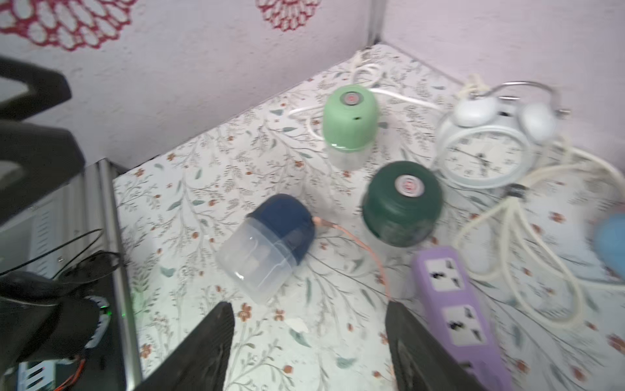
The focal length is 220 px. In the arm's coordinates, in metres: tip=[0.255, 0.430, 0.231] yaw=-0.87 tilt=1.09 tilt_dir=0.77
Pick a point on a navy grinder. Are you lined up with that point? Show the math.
Navy grinder: at (280, 230)
Where the gripper would land, going straight down: (331, 343)
Offset right in the picture ≈ -0.051 m
Offset up in the picture ≈ 0.099 m
Picture right, in the arm's axes = (cos(yaw), sin(yaw)) = (cos(-0.87), sin(-0.87)) = (0.645, -0.764)
Picture up, in the arm's axes = (-sin(yaw), cos(yaw)) = (0.764, 0.645)
Move = offset right × picture right + offset up × picture up = -0.051 × (0.645, -0.764) + 0.099 × (0.764, 0.645) = (0.043, 0.103) m
New position = tip + move = (0.255, 0.430) + (0.043, 0.103) = (0.298, 0.533) m
Length of the move = √(0.043² + 0.103²) = 0.112 m
Lined up (within 0.02 m)? 0.112 ≥ 0.02, so no
